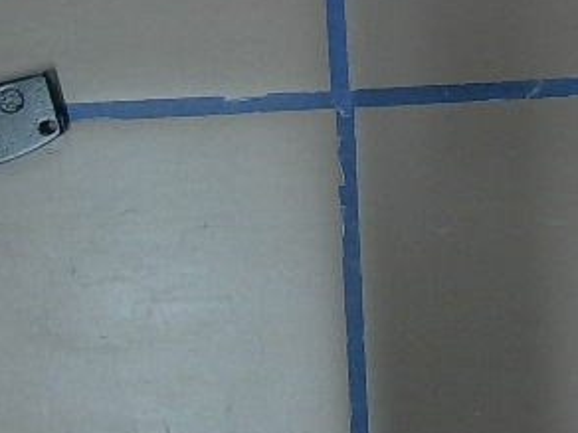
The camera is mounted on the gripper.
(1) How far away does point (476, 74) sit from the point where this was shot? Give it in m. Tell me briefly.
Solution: Depth: 0.486 meters.
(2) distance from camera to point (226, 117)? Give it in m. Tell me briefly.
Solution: Around 0.493 meters.
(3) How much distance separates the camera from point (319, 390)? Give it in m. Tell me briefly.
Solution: It's 0.513 meters away.
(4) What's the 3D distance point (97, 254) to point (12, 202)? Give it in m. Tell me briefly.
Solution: About 0.054 meters.
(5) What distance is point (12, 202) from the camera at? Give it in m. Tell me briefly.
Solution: 0.503 meters from the camera.
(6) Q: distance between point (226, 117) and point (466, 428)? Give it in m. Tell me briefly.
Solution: Around 0.216 meters.
